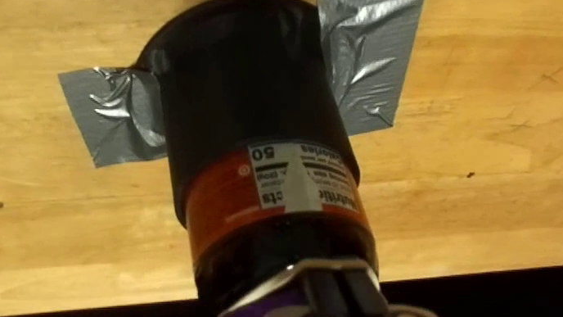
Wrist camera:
Checking: how far is the upright black holder at <242, 84> from my camera right now?
Answer:
About 237 mm.
which one closer to camera, pixel <170, 43> or pixel <115, 209>?
Answer:
Pixel <170, 43>.
what depth is pixel <70, 83> at
Answer:
About 275 mm.
I'm wondering how far the upright black holder at <242, 84> is from pixel <72, 126>.
Answer:
About 110 mm.
how far is pixel <170, 43> from pixel <115, 209> in real life
Answer:
About 140 mm.
I'd like the distance from the camera to pixel <72, 126>.
Answer:
About 299 mm.
Is pixel <454, 269> more remote from the camera than pixel <64, 75>? Write 1 for yes and 0 for no.
Answer:
1
